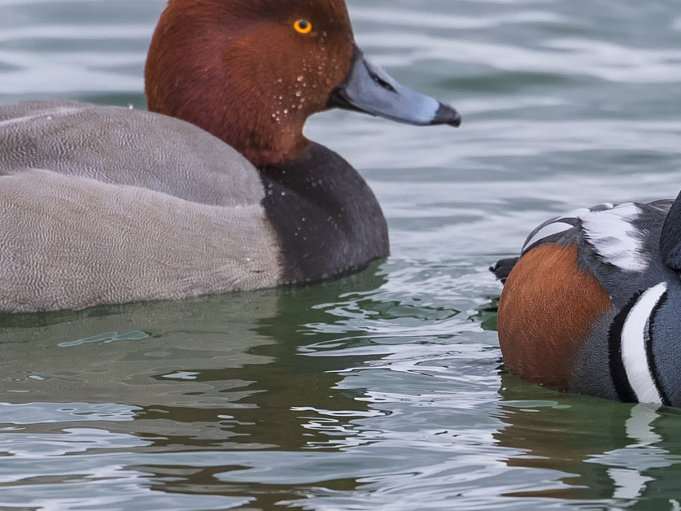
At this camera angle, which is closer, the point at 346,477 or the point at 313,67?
the point at 346,477

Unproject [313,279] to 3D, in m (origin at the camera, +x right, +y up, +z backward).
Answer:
(-0.10, -0.09, -17.68)

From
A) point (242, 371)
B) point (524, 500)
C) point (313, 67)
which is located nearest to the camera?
point (524, 500)

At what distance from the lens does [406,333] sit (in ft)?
53.7

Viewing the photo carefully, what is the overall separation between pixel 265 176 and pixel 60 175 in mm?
1815

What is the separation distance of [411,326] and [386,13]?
9.00 meters

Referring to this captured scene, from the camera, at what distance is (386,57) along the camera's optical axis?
23894 mm

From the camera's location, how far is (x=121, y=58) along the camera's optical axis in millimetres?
23793

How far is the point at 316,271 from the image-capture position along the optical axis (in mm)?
17644

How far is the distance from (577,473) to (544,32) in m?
12.0

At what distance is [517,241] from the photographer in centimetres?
1864

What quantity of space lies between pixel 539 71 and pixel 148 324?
7449 mm

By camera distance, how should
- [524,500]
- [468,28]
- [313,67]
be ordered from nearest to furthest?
[524,500]
[313,67]
[468,28]

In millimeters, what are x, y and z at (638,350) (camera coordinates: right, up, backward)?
(917, -292, -14054)

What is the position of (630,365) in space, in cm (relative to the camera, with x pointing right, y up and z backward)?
(89, -34, -1409)

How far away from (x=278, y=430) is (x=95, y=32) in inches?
431

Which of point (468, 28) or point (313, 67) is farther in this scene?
point (468, 28)

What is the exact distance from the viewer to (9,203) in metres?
16.3

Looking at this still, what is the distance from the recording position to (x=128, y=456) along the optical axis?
43.2 ft

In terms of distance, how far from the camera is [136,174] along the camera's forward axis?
16815mm

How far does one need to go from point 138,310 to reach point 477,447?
3.44m

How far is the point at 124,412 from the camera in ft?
46.4
